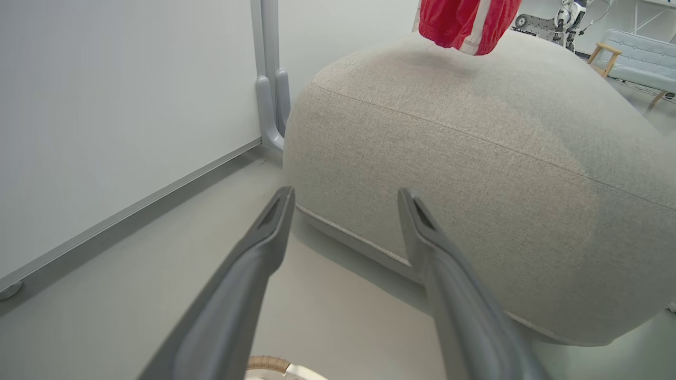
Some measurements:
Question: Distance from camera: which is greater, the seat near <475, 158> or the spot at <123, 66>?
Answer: spot at <123, 66>

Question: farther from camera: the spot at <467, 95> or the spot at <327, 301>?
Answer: spot at <327, 301>

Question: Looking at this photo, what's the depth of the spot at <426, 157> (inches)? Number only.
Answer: 12.1

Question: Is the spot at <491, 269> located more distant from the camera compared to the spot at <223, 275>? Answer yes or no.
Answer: Yes.

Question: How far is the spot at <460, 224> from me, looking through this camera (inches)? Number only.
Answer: 12.4

